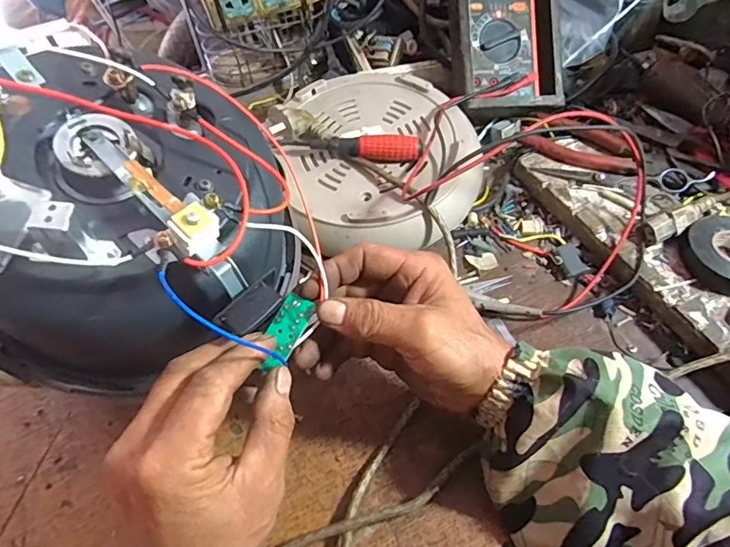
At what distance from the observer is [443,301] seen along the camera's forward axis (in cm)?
29.5

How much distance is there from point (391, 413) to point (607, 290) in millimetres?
226

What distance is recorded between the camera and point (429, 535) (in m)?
0.321

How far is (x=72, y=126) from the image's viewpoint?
0.278 meters

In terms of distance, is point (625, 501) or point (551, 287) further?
point (551, 287)

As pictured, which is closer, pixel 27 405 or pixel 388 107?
pixel 27 405

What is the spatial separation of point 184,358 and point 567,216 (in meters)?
0.360

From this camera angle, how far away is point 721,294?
1.279 feet

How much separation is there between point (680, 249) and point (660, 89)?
0.759 feet

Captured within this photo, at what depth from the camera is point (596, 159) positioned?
19.02 inches

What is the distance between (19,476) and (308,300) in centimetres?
24.3

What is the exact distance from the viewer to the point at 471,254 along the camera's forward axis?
0.462 metres

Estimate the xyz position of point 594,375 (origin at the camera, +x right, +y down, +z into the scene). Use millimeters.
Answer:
(132, 59, 275)

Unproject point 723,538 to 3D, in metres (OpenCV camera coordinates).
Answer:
(0.213, 0.157, 0.277)

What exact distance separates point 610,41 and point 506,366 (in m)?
0.481

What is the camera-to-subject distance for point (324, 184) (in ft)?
1.531

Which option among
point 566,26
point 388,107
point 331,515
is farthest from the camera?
point 566,26

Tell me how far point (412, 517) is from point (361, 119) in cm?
36.6

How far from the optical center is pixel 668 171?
45.2 centimetres

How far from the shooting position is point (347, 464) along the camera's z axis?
1.152ft

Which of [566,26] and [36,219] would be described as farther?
[566,26]

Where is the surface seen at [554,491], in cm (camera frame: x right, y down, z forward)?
(11.5, 13.2, 29.0)

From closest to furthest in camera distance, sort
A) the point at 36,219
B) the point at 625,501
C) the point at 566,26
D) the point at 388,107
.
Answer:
the point at 36,219
the point at 625,501
the point at 388,107
the point at 566,26
